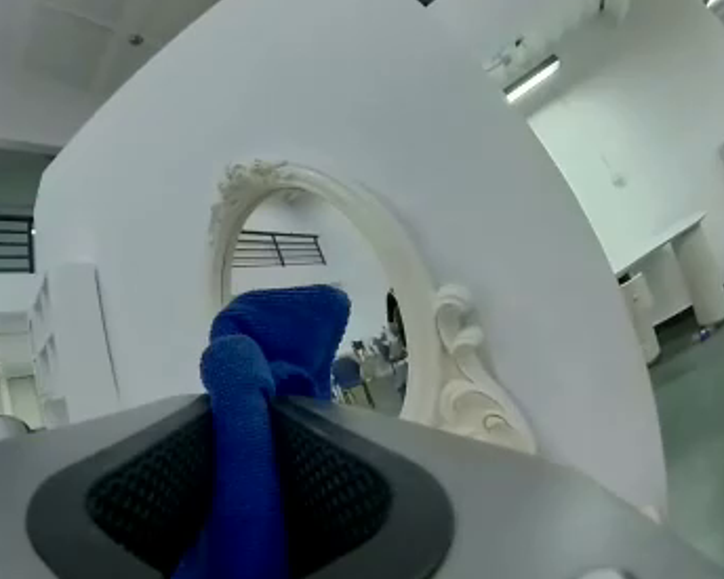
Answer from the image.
**distance from camera to the point at (171, 352) in cm? Format: JSON**
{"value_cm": 91.2}

**the depth at the point at (5, 102) in cm? Format: JSON**
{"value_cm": 196.5}

**How far is the point at (24, 93) from me, looking through this camera in cm? Format: JSON**
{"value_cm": 220.1}

**Estimate the camera's range to the point at (259, 396). (in cm) Format: JSON**
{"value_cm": 9.8}

**The point at (154, 236): more than 40 centimetres from the lens or not? Format: JSON**
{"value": true}

